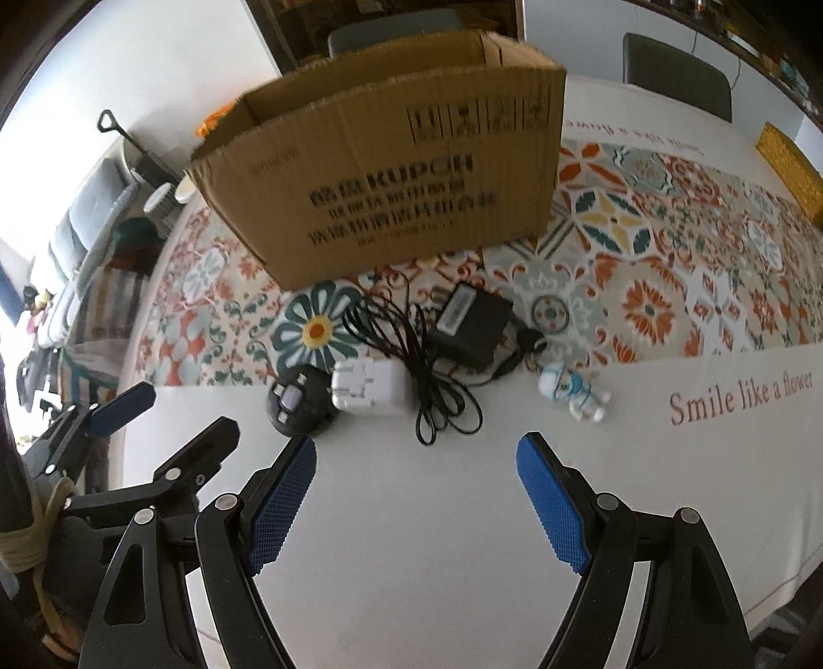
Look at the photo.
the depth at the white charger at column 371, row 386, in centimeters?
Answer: 17.8 centimeters
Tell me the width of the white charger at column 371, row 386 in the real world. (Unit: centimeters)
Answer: 3.1 centimeters
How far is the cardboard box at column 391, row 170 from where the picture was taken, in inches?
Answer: 6.5 inches
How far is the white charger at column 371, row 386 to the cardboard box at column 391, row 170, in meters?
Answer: 0.129 meters
